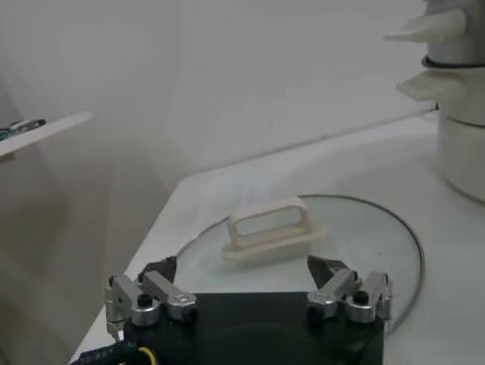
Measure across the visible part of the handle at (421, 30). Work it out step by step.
True size ≈ 7.6 cm
Edges: (384, 38), (466, 22)
Size in pixels = √((466 - 384)² + (38 - 22)²) = 84 px
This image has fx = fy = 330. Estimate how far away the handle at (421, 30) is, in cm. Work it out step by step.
Depth = focal length · true size / size in pixels = 330 · 7.6 / 84 = 29.9 cm
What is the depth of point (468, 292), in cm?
25.4
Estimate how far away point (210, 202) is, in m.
0.58
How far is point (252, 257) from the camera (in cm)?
38.4
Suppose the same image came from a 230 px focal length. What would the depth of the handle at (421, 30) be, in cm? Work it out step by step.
Depth = focal length · true size / size in pixels = 230 · 7.6 / 84 = 20.8 cm
